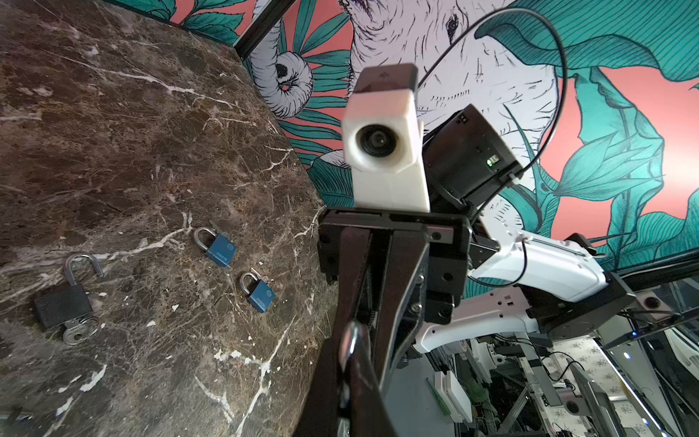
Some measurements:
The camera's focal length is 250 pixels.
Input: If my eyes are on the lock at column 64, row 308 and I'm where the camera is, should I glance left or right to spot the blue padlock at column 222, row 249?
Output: right
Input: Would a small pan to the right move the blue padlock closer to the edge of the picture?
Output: yes
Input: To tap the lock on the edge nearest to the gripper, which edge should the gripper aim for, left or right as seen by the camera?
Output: right
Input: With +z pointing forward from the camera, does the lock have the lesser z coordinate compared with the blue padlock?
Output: yes
